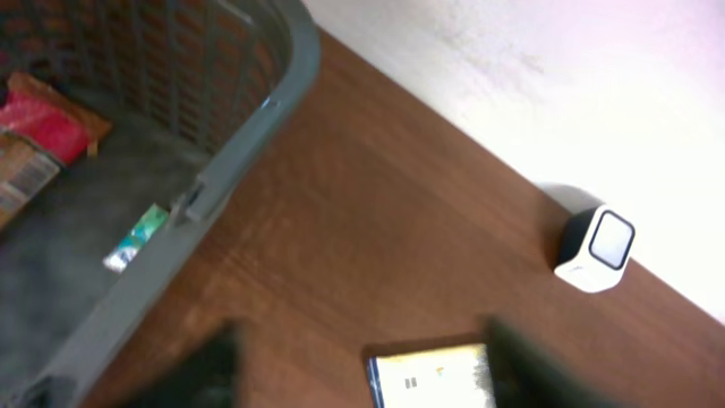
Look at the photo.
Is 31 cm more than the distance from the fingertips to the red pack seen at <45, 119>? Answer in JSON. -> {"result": false}
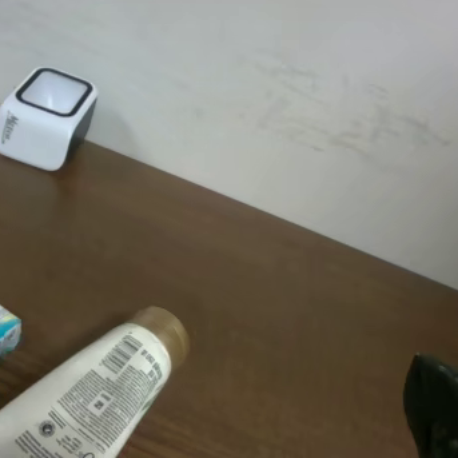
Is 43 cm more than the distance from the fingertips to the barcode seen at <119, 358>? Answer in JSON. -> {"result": true}
